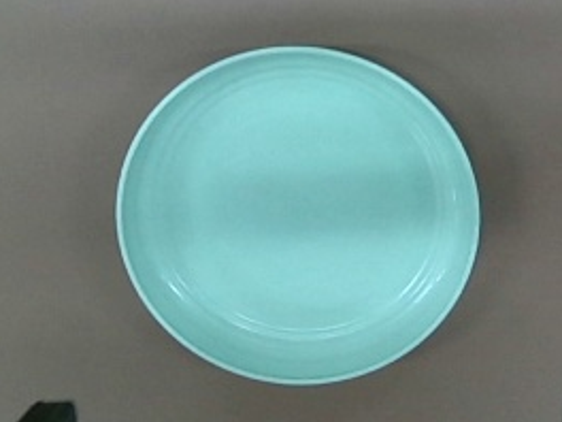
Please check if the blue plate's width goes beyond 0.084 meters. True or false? True.
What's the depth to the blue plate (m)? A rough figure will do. 0.47 meters.
